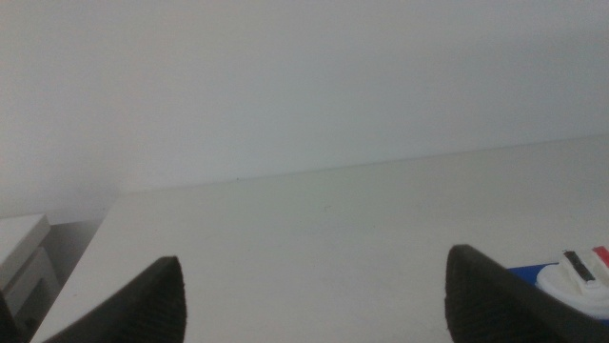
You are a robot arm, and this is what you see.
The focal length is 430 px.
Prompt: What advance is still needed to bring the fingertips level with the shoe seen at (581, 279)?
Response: about 8.2 in

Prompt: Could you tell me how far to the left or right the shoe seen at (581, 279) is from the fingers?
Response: 9.1 in to the right

